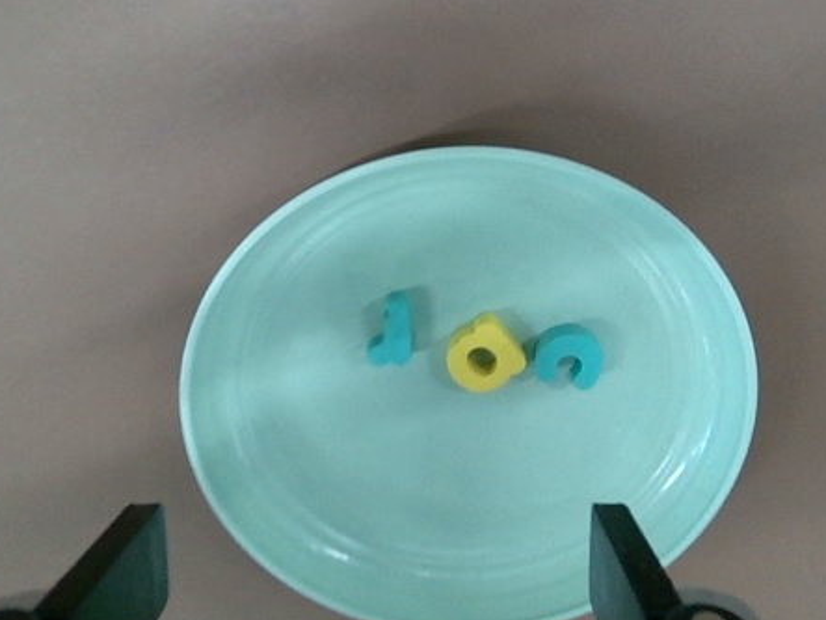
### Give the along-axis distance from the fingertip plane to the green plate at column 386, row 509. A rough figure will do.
The approach depth from the fingertips to the green plate at column 386, row 509 is about 11 centimetres.

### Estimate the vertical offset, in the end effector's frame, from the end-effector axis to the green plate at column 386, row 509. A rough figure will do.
The up/down offset of the green plate at column 386, row 509 from the tool axis, in the end effector's frame, is 5 centimetres down.

